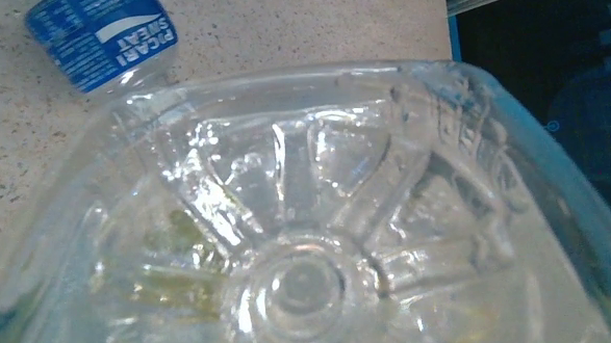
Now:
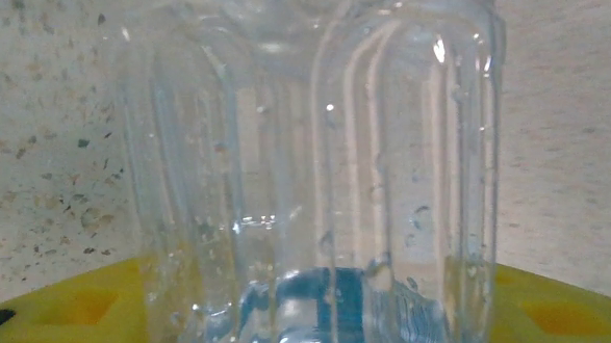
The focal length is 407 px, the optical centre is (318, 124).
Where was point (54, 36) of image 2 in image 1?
out of view
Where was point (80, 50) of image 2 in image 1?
out of view
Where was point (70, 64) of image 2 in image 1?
out of view
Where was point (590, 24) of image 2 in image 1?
[303, 24]
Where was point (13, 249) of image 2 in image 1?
out of view
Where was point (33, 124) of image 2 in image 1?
out of view
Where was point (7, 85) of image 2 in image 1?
out of view
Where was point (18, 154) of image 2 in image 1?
out of view
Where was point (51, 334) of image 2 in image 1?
on the gripper
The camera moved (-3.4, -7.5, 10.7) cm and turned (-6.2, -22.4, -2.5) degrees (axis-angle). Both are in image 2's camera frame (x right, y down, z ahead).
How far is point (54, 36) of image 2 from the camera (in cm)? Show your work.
Match in image 1: out of view, so can't triangulate
Depth ≈ 12.3 cm
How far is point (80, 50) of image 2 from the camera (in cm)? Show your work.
Match in image 1: out of view, so can't triangulate
Depth ≈ 12.6 cm
